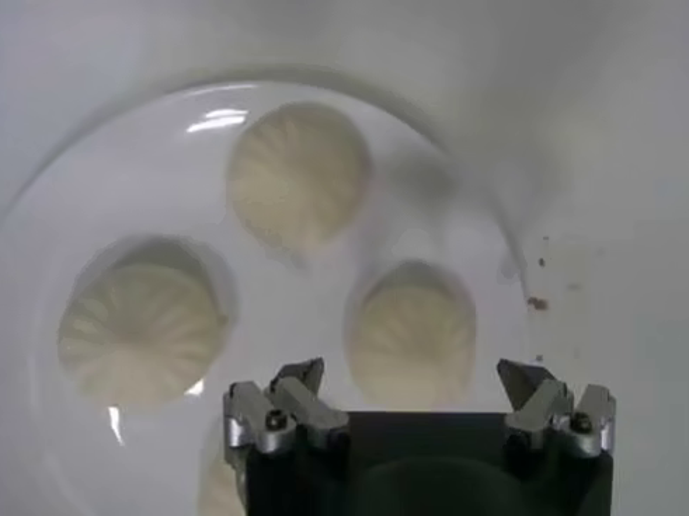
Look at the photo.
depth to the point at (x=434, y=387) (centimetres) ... 30.3
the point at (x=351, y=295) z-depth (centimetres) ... 29.9
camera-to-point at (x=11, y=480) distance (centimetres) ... 25.6
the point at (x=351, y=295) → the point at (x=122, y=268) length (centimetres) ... 13.3
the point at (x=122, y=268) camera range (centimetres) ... 27.5
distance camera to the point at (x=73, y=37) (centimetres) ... 28.9
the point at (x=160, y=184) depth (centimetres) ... 28.1
